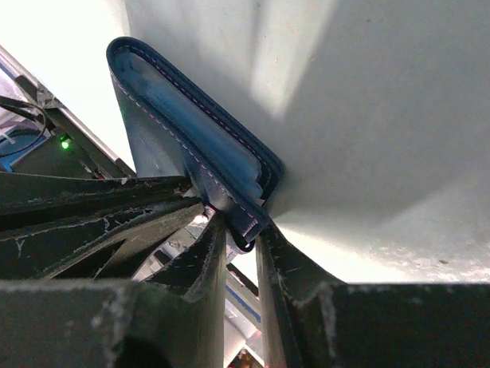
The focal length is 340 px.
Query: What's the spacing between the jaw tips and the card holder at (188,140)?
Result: 5.2 cm
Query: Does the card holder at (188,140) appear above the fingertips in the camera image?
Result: yes
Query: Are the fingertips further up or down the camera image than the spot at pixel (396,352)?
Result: up
